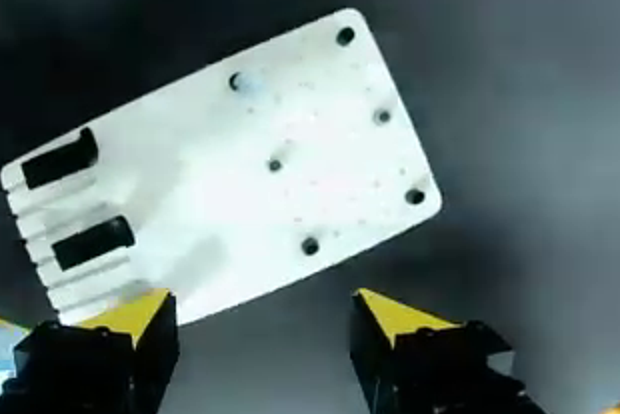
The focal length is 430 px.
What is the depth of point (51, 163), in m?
0.26
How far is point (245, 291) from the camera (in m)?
0.28
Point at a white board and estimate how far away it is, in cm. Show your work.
Pixel: (193, 193)
Edges: (174, 82), (267, 293)
Size in pixels = sqrt((267 - 174)**2 + (293 - 82)**2) = 231 px
True size ~ 15.9 cm
Distance from the camera = focal length * true size / size in pixels = 430 * 15.9 / 231 = 29.6 cm
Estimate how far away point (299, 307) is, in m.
0.29
